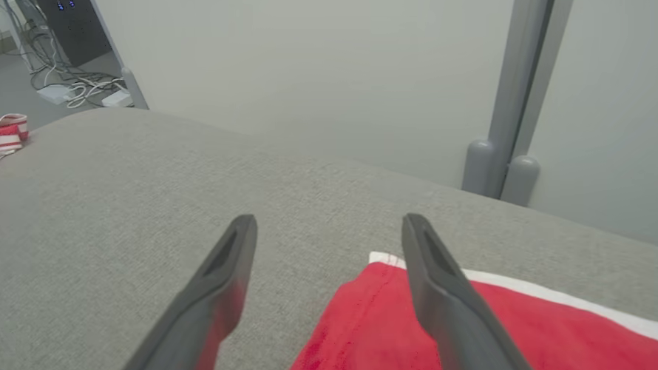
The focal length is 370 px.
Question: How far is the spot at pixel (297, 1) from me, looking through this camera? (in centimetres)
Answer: 59.6

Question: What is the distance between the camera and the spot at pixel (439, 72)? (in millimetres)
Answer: 542

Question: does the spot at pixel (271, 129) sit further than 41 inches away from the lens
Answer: No

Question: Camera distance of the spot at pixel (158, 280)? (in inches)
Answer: 9.5

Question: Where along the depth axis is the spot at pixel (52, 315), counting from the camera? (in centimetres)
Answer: 22.5

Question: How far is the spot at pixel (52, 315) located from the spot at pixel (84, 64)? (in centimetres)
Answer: 189.7

